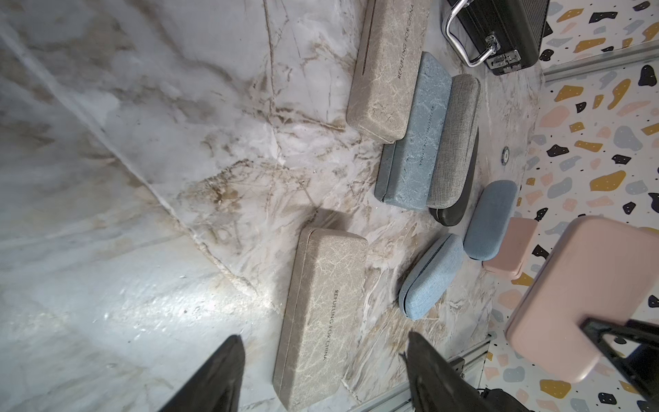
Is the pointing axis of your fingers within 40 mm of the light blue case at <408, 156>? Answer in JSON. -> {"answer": false}
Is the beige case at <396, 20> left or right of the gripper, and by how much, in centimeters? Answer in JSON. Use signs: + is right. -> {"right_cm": 6.7}
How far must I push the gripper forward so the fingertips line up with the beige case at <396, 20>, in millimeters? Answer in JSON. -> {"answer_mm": 207}
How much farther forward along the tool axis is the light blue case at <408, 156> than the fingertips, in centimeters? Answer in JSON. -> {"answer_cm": 19.4}
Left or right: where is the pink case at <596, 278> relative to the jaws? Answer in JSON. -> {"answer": "right"}
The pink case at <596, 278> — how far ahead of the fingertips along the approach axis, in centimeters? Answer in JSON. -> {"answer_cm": 12.0}
